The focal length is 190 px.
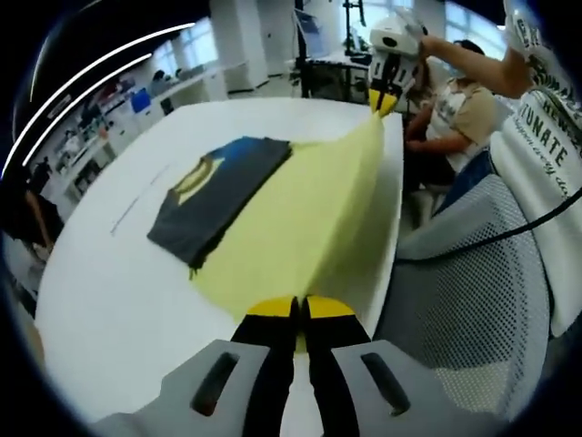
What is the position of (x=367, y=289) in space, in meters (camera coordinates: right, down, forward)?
(0.085, 0.093, 0.215)

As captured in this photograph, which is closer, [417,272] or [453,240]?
[453,240]

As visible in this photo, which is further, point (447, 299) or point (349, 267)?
point (349, 267)

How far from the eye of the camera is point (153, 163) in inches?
18.63

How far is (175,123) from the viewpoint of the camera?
0.688 meters

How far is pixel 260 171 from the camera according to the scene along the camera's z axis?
35.8 cm

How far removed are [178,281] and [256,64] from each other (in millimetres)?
4579

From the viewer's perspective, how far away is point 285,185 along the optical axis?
0.322 meters

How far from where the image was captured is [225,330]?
0.192 metres

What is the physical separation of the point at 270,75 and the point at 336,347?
5320mm

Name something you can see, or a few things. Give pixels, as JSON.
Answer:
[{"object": "yellow garment", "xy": [300, 218]}, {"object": "table", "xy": [117, 282]}]

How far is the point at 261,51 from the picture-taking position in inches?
123.93

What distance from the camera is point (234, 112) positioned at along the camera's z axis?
0.622 m

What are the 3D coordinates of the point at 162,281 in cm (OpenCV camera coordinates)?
(-21.5, 10.6, 23.3)

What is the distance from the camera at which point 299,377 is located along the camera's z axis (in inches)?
6.10

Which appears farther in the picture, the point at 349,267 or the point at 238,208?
the point at 238,208

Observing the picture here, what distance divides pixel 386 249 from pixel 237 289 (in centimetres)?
20.3

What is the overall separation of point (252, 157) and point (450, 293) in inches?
16.09
